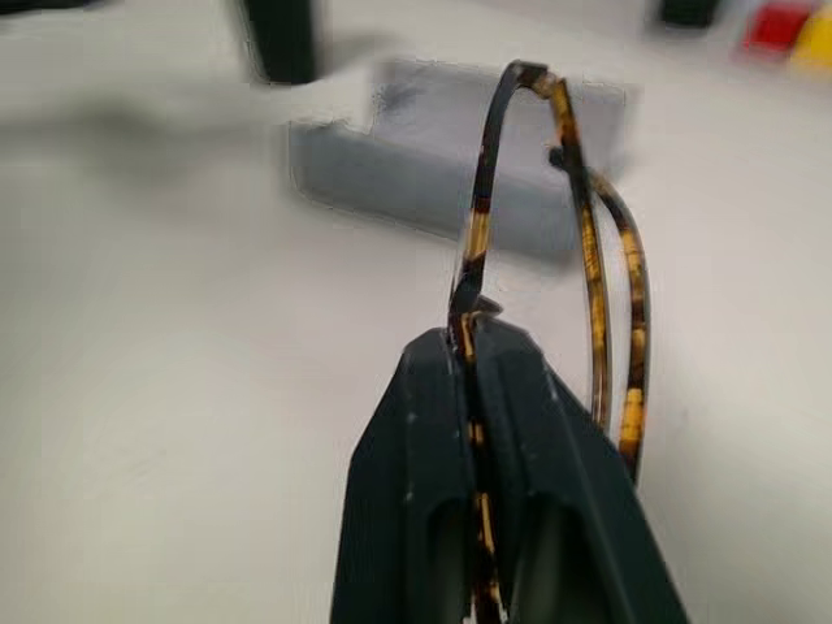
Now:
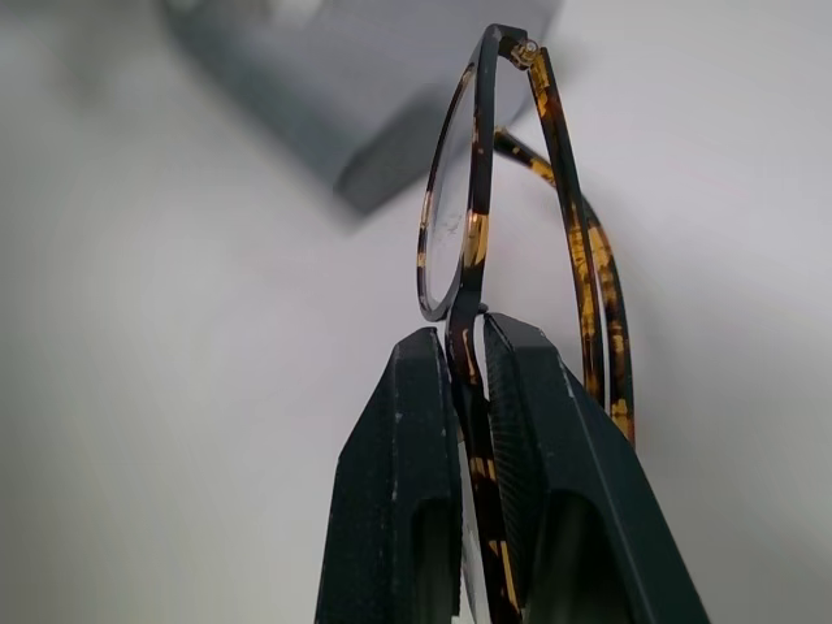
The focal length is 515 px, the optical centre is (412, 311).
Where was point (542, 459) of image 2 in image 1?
on the gripper
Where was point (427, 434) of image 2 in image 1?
on the gripper
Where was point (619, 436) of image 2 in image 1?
on the gripper
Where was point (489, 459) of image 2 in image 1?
on the gripper
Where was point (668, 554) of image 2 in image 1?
on the gripper
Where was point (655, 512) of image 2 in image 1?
on the gripper
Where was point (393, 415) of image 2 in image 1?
on the gripper
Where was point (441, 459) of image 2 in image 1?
on the gripper
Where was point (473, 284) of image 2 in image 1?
on the gripper
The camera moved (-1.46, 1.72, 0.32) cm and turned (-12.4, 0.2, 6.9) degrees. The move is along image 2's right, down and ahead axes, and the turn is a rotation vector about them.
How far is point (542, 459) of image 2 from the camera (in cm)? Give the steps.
In image 1: it moves with the camera, so can't triangulate
Estimated depth: about 6.2 cm
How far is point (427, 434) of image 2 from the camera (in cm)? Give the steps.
In image 1: it moves with the camera, so can't triangulate
Estimated depth: about 6.6 cm
